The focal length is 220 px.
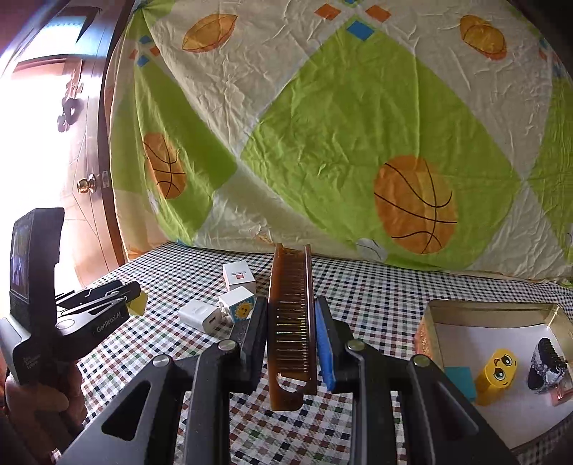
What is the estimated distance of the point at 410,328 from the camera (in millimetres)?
239

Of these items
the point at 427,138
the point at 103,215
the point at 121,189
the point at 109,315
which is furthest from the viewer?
the point at 103,215

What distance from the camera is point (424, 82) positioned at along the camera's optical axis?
0.730 feet

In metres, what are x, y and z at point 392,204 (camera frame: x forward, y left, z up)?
(0.315, -0.162, 0.065)

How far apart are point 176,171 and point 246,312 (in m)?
0.350

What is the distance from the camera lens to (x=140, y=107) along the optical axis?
0.368 m

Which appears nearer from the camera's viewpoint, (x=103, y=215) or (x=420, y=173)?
(x=420, y=173)

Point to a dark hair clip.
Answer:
[546, 365]

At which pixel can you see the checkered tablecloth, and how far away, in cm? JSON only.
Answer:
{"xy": [376, 286], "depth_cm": 33.2}

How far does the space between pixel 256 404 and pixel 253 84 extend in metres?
0.445

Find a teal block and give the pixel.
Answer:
[460,381]

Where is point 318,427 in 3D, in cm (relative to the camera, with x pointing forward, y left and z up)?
(13.5, -2.4, -14.9)

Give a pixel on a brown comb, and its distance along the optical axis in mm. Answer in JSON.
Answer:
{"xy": [292, 322], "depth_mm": 105}

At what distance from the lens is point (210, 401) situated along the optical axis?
49mm

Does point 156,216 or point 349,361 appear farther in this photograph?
point 156,216

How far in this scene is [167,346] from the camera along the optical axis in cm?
21.6

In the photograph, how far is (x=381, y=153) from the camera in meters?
0.293

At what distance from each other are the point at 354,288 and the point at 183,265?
330 millimetres

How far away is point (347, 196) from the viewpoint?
335 mm

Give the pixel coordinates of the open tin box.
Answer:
[494, 308]

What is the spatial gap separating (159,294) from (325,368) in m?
0.334

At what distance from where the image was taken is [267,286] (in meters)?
0.347
